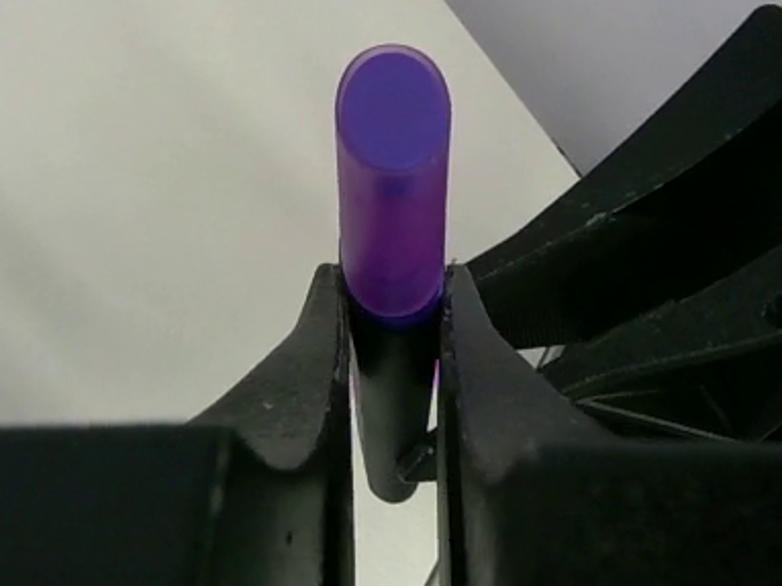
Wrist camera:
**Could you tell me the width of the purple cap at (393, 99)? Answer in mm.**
Roughly 15 mm.

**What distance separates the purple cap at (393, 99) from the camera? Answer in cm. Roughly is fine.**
Roughly 11 cm.

